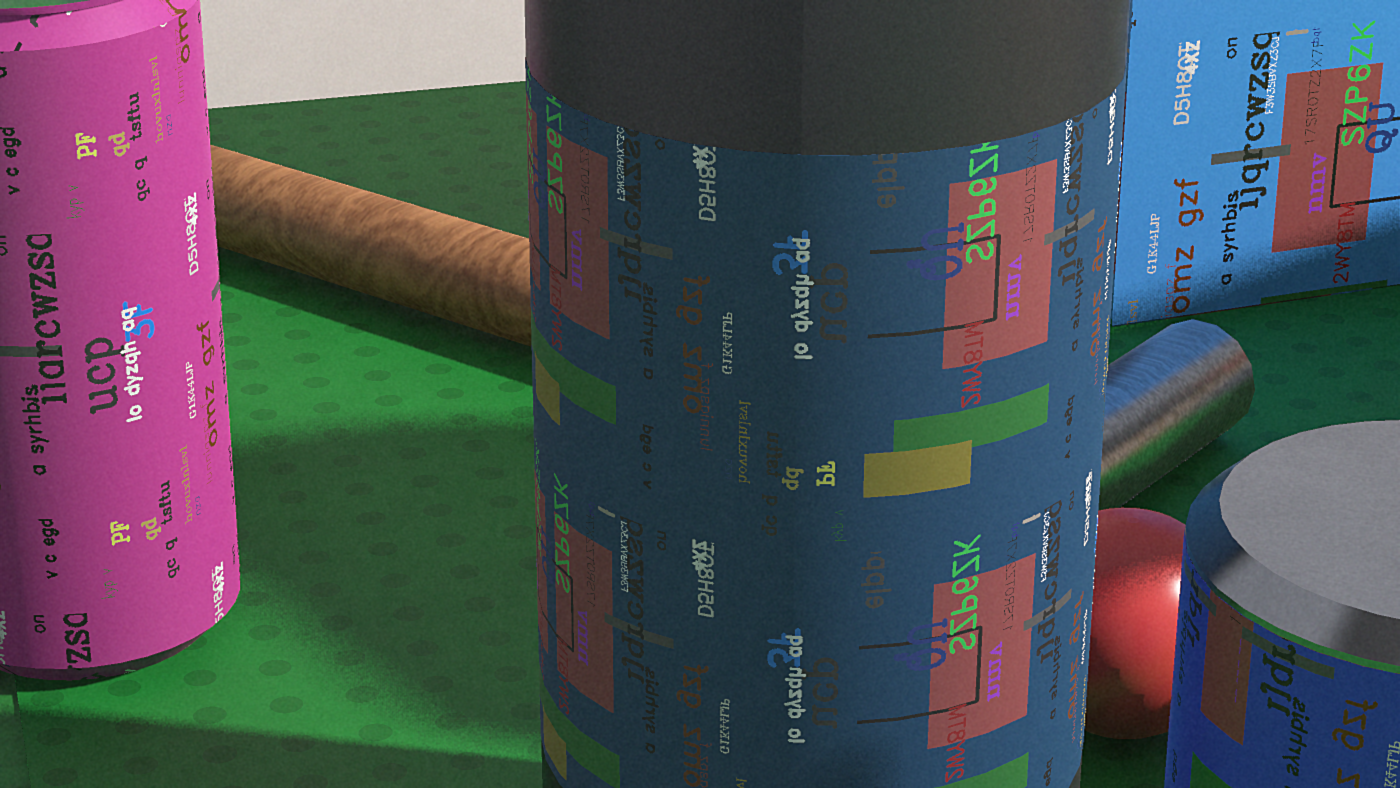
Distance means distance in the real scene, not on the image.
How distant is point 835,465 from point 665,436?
0.025 m

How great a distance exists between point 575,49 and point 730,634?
0.288 feet

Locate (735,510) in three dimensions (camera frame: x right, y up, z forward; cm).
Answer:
(0.5, -1.7, 42.9)

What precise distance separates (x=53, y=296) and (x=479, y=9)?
0.576m

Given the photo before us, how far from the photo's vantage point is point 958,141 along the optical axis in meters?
0.407

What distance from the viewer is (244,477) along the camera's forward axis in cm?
66.5

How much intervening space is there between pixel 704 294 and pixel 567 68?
3.7 cm

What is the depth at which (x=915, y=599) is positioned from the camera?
1.426 feet

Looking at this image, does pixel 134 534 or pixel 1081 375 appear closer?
pixel 1081 375

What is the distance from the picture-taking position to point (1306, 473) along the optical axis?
15.42 inches

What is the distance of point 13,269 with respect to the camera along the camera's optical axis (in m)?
0.542

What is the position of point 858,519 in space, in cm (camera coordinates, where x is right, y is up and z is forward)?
(2.2, -1.8, 42.7)

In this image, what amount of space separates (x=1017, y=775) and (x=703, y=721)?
0.166 ft

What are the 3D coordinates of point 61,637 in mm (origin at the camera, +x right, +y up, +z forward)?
(-121, -46, 574)

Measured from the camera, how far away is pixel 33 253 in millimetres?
541

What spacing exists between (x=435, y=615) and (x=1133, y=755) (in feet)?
0.472

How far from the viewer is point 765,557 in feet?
1.413

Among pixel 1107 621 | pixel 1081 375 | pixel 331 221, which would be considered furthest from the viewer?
pixel 331 221

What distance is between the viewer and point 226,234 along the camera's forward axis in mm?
770

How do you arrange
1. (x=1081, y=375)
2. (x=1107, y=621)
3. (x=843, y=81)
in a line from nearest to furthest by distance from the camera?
(x=843, y=81), (x=1081, y=375), (x=1107, y=621)

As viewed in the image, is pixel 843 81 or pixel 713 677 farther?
pixel 713 677

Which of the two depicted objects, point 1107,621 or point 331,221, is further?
point 331,221

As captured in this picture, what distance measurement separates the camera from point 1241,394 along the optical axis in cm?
67.1
